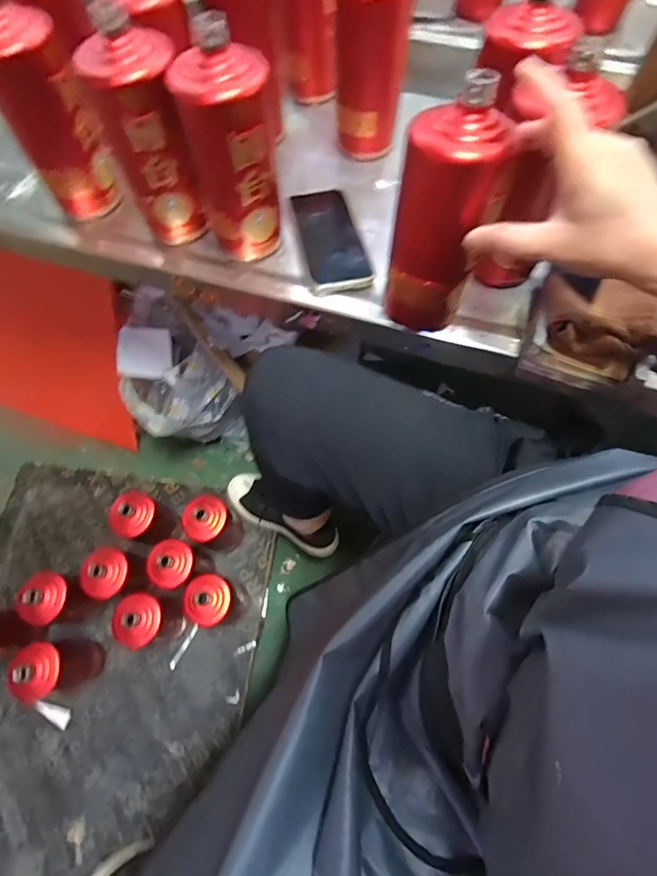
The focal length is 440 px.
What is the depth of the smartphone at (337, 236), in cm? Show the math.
Opposite edges: (320, 191), (345, 292)
True span parallel to the image plane ≈ 11.6 cm
Span in pixels = √((345 - 320)² + (292 - 191)²) = 104 px
Depth = focal length · true span / span in pixels = 440 · 11.6 / 104 = 49.1 cm
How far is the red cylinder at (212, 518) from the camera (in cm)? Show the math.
Opposite edges: (180, 525), (242, 525)
True span parallel to the image plane ≈ 11.5 cm
Span in pixels = 242 - 180 = 62 px
Depth = focal length · true span / span in pixels = 440 · 11.5 / 62 = 81.6 cm
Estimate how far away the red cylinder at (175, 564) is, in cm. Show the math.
Opposite edges: (170, 537), (170, 591)
True span parallel to the image plane ≈ 9.6 cm
Span in pixels = 591 - 537 = 54 px
Depth = focal length · true span / span in pixels = 440 · 9.6 / 54 = 78.2 cm
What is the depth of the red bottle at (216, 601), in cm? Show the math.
Opposite edges: (182, 602), (242, 602)
True span parallel to the image plane ≈ 10.7 cm
Span in pixels = 242 - 182 = 60 px
Depth = focal length · true span / span in pixels = 440 · 10.7 / 60 = 78.5 cm
